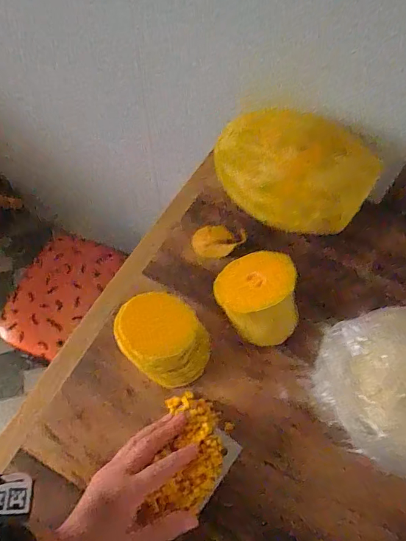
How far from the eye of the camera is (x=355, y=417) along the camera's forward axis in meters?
0.406

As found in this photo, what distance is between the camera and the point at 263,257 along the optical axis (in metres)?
0.486

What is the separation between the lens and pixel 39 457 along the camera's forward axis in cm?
42.4

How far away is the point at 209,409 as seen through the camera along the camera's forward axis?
0.440 metres

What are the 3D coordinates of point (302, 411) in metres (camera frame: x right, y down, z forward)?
(0.113, 0.160, 0.449)

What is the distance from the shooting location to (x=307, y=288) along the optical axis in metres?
0.511

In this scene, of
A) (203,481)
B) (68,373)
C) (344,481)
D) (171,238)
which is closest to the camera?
(203,481)

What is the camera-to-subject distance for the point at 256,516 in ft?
1.360

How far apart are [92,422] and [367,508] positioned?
30.7cm

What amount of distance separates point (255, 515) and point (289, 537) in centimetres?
4.1

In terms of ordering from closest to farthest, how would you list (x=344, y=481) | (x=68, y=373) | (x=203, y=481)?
(x=203, y=481)
(x=344, y=481)
(x=68, y=373)

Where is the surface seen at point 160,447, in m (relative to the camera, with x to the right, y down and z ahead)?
(-0.042, 0.172, 0.382)

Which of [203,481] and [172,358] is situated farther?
[172,358]

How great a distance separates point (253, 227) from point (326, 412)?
0.249 metres

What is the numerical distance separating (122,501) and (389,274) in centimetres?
42.6

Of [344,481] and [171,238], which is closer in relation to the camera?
[344,481]

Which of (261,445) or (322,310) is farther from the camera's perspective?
(322,310)

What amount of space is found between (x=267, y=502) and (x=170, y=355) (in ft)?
0.612

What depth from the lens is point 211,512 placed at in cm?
40.7

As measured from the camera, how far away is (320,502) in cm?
41.8

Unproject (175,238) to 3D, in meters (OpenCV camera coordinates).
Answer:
(-0.038, -0.044, 0.548)

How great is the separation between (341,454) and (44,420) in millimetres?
332

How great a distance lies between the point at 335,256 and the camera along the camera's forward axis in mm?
532
